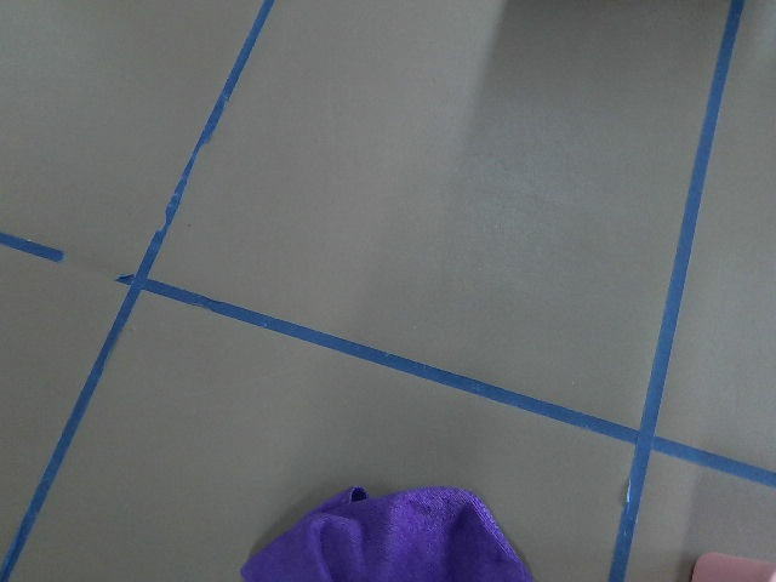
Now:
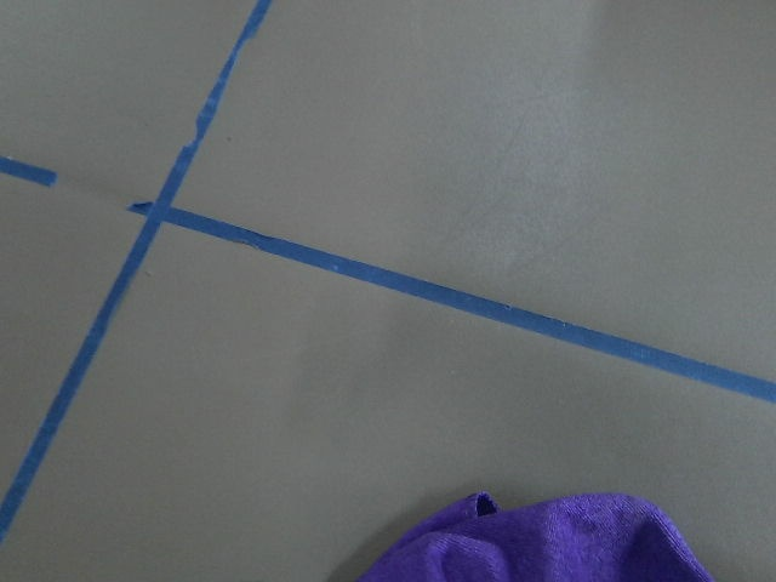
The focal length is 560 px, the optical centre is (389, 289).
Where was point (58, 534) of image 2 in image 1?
[73, 515]
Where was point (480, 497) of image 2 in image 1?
[356, 489]
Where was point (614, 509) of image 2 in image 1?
[443, 498]
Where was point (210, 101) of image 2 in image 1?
[175, 194]
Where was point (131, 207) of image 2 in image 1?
[118, 279]
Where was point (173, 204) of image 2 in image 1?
[149, 276]
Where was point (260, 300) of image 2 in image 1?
[211, 348]
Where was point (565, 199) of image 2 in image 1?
[432, 272]
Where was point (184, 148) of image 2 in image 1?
[157, 232]
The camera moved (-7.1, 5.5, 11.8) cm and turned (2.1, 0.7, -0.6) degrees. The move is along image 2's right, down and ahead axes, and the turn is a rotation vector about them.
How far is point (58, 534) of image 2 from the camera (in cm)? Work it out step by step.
In image 1: (73, 515)
Lens distortion: small
Without the rotation = (73, 515) rotated by (-2.1, -0.7, 0.6) degrees = (56, 537)
Shift in y = 537 - 534 = 3 px, too small to triangulate
Estimated depth ~ 27.7 cm
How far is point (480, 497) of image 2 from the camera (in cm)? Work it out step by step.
In image 1: (356, 489)
Lens distortion: small
Without the rotation = (356, 489) rotated by (-2.1, -0.7, 0.6) degrees = (346, 512)
Shift in x = 346 - 480 = -134 px
Pixels from centre = 346 - 389 = -43 px
Depth = (focal length * move right - pixels from centre * move ahead) / shift = (560 * (-7.1) - (-43) * 11.8) / (-134) = (-3976 - (-507.4)) / (-134) = -3468.6 / (-134) = 25.9 cm
